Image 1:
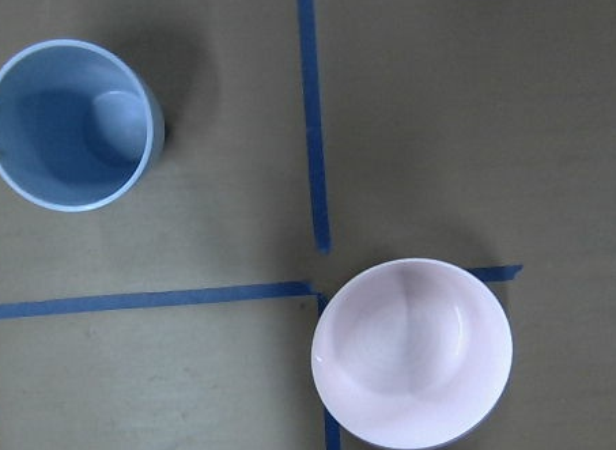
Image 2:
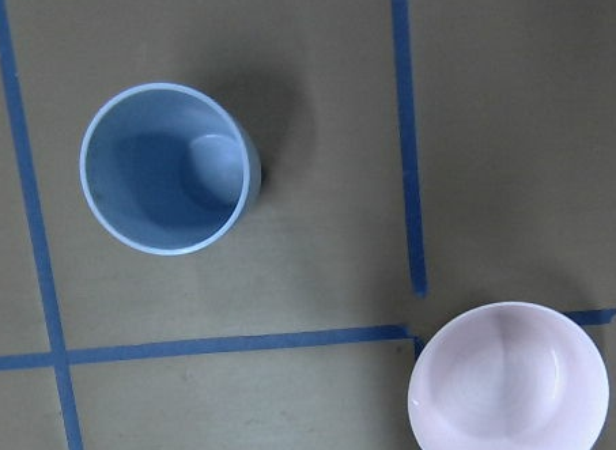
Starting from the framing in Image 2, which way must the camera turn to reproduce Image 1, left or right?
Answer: Right.
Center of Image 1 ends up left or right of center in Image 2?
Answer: Right.
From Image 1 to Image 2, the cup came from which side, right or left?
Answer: Left.
